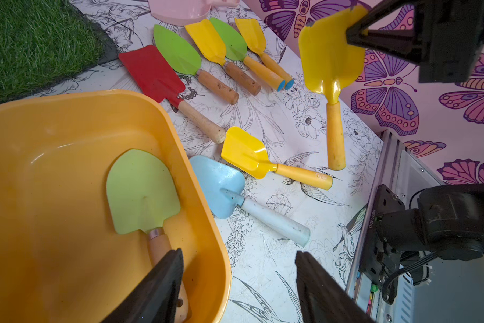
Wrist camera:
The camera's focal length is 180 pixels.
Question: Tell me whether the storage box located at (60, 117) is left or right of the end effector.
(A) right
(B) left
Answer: B

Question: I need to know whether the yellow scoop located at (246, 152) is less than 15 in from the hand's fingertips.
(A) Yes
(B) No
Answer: A

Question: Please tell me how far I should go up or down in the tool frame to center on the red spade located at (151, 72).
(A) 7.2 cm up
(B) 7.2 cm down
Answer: A

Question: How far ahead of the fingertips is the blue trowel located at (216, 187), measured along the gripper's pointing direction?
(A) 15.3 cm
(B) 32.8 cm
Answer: A

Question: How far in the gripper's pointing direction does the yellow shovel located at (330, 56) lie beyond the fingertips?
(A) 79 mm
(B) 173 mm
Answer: B

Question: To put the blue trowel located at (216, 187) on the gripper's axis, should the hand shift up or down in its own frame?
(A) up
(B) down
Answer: B

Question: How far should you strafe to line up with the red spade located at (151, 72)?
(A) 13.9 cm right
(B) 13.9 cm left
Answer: B

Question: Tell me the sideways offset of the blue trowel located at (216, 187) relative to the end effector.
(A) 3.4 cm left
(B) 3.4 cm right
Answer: A

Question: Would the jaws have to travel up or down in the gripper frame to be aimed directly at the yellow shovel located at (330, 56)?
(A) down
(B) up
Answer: B

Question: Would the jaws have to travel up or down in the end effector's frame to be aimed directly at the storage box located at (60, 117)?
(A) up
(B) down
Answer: A

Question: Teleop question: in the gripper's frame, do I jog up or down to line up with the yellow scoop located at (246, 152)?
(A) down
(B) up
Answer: A

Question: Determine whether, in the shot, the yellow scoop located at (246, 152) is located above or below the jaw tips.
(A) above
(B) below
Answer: A

